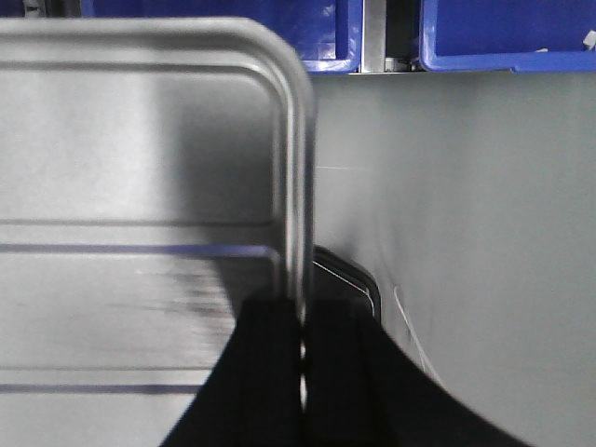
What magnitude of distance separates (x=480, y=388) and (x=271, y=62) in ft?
3.565

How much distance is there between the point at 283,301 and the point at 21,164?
0.075 meters

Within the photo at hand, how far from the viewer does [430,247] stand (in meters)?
0.969

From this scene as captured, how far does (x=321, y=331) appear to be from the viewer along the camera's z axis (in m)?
0.099

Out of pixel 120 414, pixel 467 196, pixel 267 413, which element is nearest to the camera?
pixel 267 413

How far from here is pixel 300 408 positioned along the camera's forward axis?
79 millimetres

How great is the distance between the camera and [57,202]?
4.74 inches

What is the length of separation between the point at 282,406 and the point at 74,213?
7.7cm

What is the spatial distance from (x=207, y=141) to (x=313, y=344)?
5.5cm

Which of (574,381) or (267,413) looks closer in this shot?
(267,413)

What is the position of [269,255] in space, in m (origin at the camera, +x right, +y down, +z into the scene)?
(-0.008, 0.013, 0.123)

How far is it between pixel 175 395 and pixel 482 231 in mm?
912

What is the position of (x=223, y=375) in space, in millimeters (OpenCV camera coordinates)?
(-14, 31, 84)

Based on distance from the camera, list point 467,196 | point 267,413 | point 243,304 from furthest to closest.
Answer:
point 467,196 > point 243,304 > point 267,413

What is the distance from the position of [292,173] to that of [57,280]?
71 millimetres

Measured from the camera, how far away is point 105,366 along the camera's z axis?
0.135 meters

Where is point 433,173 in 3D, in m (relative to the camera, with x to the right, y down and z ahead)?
(0.280, -0.071, 0.953)

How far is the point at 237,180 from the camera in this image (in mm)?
117

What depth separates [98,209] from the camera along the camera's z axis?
120 mm

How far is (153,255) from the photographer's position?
123 millimetres

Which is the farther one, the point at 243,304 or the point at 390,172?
the point at 390,172

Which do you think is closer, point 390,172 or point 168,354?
point 168,354

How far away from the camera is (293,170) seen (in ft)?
0.401
